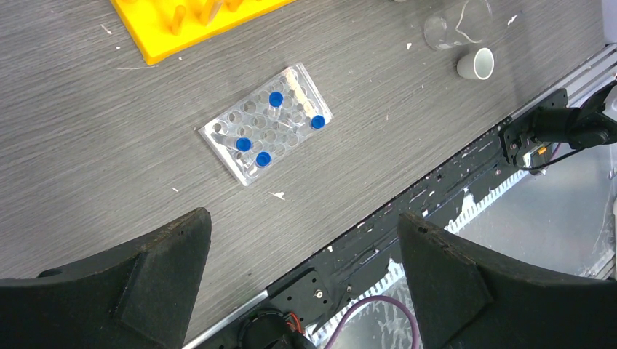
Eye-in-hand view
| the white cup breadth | 53 mm |
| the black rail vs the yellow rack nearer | the yellow rack |
